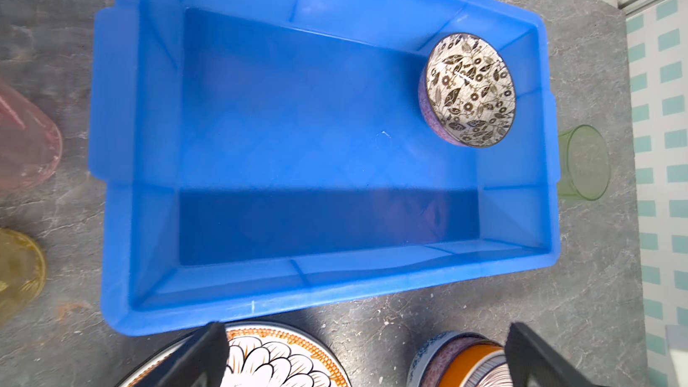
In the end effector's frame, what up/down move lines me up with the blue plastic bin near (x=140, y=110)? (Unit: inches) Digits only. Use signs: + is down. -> -1.9
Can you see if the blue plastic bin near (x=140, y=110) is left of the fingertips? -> Yes
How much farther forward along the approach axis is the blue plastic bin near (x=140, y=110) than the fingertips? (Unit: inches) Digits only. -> 4.0
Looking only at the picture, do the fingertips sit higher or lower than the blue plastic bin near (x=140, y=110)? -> Lower
